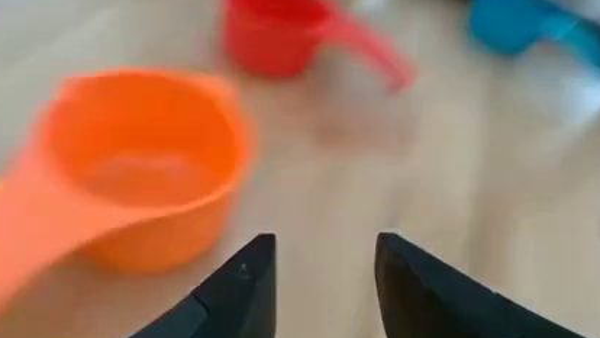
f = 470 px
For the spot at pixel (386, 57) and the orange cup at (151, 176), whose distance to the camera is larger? The spot at pixel (386, 57).
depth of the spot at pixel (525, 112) 38.0 cm.
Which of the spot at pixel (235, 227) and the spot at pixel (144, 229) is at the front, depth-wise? The spot at pixel (144, 229).
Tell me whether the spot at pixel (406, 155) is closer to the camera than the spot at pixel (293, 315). No.
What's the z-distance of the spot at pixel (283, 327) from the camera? 20.3 cm.
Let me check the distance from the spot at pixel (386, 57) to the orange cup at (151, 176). 17.5 cm.
